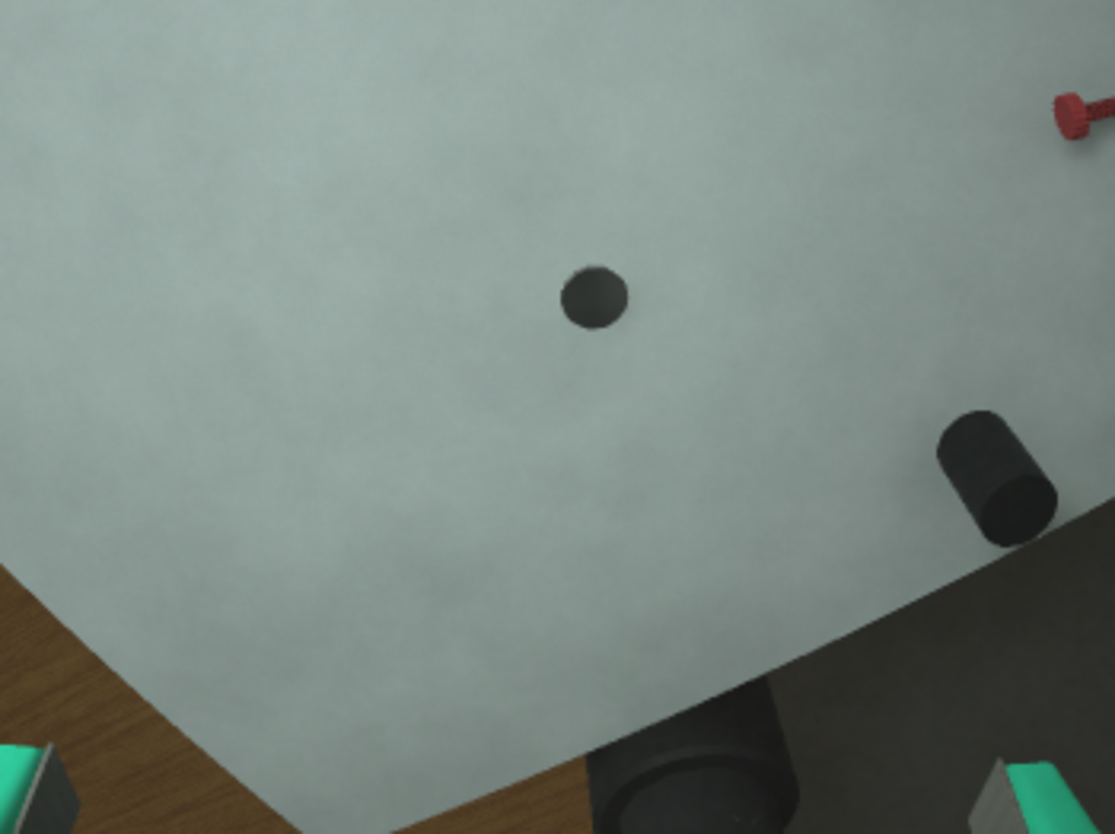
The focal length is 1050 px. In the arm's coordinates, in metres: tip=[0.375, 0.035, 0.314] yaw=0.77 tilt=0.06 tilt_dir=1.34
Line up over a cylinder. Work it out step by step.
Cylinder: pixel (995, 479)
Going straight down, the gripper lands at: (499, 163)
Gap right in the image ≈ 0.158 m
Gap up in the image ≈ -0.085 m
Image right, in the arm's axes = (cos(yaw), sin(yaw)) = (cos(0.77), sin(0.77)) = (0.718, 0.696)
Image up, in the arm's axes = (-sin(yaw), cos(yaw)) = (-0.696, 0.718)
Move = gap right × image right + gap up × image up = 0.158 × (0.718, 0.696) + (-0.085) × (-0.696, 0.718) = (0.173, 0.049) m
New position = tip + move = (0.375, 0.035) + (0.173, 0.049) = (0.548, 0.084) m
Length of the move = √(0.173² + 0.049²) = 0.180 m
Lined up before moving (within 0.02 m)? 0.180 ≥ 0.02, so no
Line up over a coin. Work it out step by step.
Coin: pixel (594, 297)
Going straight down, the gripper lands at: (499, 163)
Gap right in the image ≈ 0.030 m
Gap up in the image ≈ -0.041 m
Image right, in the arm's axes = (cos(yaw), sin(yaw)) = (cos(0.77), sin(0.77)) = (0.718, 0.696)
Image up, in the arm's axes = (-sin(yaw), cos(yaw)) = (-0.696, 0.718)
Move = gap right × image right + gap up × image up = 0.030 × (0.718, 0.696) + (-0.041) × (-0.696, 0.718) = (0.050, -0.009) m
New position = tip + move = (0.375, 0.035) + (0.050, -0.009) = (0.425, 0.026) m
Length of the move = √(0.050² + (-0.009)²) = 0.051 m
Lined up before moving (within 0.02 m)? 0.051 ≥ 0.02, so no
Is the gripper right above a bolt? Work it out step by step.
Bolt: pixel (1100, 109)
Going straight down, the gripper lands at: (499, 163)
Gap right in the image ≈ 0.181 m
Gap up in the image ≈ 0.032 m
Image right, in the arm's axes = (cos(yaw), sin(yaw)) = (cos(0.77), sin(0.77)) = (0.718, 0.696)
Image up, in the arm's axes = (-sin(yaw), cos(yaw)) = (-0.696, 0.718)
Move = gap right × image right + gap up × image up = 0.181 × (0.718, 0.696) + 0.032 × (-0.696, 0.718) = (0.108, 0.149) m
New position = tip + move = (0.375, 0.035) + (0.108, 0.149) = (0.483, 0.184) m
Length of the move = √(0.108² + 0.149²) = 0.184 m
Lined up (within 0.02 m)? 0.184 ≥ 0.02, so no
